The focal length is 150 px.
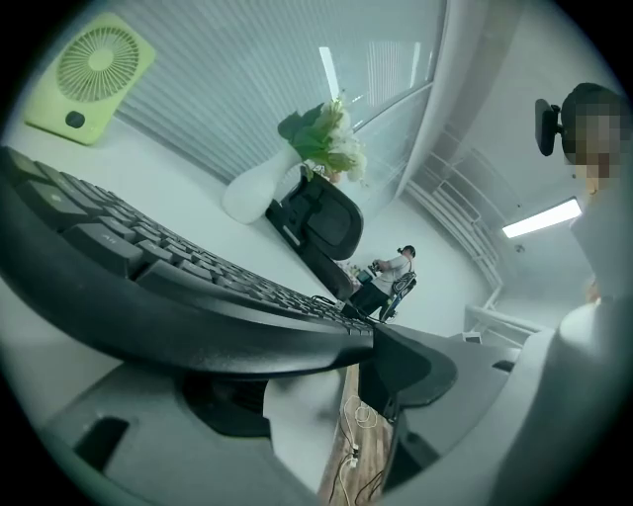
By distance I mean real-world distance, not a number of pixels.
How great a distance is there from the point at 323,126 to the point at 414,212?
121.50 inches

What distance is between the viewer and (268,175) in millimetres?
286

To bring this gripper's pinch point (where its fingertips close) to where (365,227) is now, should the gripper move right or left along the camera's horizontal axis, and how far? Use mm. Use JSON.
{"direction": "right", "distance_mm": 813}

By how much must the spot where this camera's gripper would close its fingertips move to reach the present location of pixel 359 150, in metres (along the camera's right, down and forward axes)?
(0.074, -0.273, 0.166)

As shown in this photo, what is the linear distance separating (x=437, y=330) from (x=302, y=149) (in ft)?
11.73

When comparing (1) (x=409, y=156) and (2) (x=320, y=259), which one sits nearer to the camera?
(2) (x=320, y=259)

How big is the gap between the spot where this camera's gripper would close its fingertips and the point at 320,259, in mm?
357

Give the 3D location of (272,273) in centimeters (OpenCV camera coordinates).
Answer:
(-8.9, 3.6, 26.8)

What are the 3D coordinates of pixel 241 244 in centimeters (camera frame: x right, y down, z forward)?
(-14.2, -1.7, 25.1)

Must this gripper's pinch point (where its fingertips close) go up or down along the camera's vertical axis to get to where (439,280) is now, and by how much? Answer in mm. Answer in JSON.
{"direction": "down", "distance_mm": 456}

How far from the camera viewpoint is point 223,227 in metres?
0.23

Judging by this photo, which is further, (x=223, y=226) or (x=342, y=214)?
(x=342, y=214)

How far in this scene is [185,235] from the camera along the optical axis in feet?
0.47

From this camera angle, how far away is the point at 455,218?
2024 millimetres

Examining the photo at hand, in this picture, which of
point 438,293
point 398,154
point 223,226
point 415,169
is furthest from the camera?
point 438,293

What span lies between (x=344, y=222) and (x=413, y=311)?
287.1 cm

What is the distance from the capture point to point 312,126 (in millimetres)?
248

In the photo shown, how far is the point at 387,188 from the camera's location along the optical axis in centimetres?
186.0

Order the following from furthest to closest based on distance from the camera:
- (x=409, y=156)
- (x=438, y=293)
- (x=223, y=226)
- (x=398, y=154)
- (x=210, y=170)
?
(x=438, y=293), (x=409, y=156), (x=398, y=154), (x=210, y=170), (x=223, y=226)

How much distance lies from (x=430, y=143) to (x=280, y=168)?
2.53 meters

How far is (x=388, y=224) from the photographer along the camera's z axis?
2641 mm

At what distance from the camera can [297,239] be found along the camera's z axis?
47.1 centimetres

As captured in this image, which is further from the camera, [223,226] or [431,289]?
[431,289]

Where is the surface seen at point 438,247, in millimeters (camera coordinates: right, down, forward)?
(2307, -125, 2491)

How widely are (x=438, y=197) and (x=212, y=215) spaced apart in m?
3.03

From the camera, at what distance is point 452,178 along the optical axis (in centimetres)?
195.7

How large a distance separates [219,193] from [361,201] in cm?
147.0
